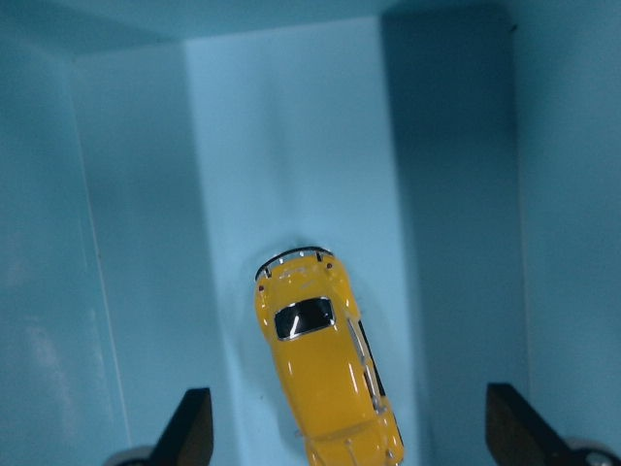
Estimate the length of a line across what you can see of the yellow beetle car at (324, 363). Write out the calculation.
True size ≈ 4.2 cm
Opposite edges: (280, 378), (369, 349)
Size in pixels = √((369 − 280)² + (378 − 349)²) = 94 px
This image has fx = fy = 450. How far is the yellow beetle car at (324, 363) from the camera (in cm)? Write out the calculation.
Depth = focal length × true size / size in pixels = 450 × 4.2 / 94 = 20.1 cm
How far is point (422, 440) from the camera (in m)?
0.243
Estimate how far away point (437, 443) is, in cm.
24.4
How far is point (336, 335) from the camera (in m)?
0.197
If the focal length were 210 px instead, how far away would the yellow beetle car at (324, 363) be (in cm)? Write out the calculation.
Depth = focal length × true size / size in pixels = 210 × 4.2 / 94 = 9.4 cm
